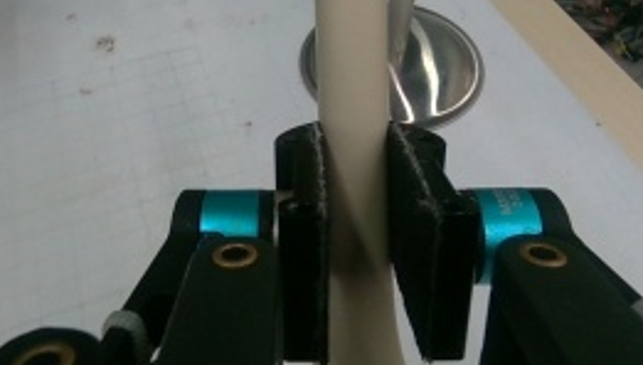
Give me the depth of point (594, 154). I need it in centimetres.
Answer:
39.1
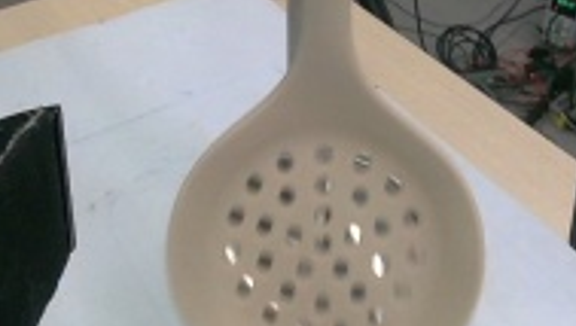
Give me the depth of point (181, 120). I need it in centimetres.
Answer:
44.0
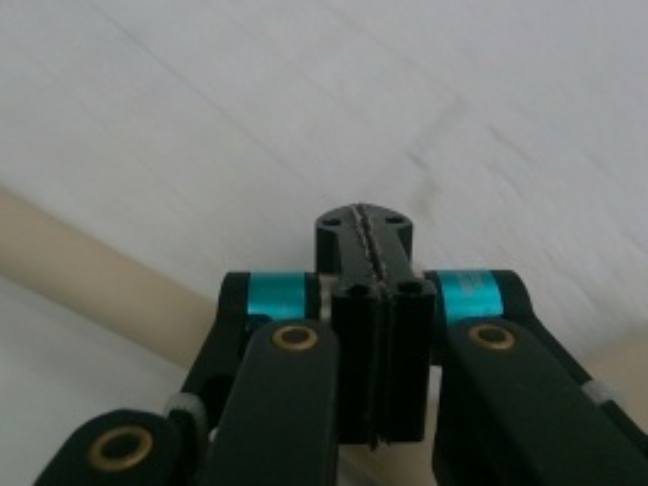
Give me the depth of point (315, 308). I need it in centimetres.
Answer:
8.0
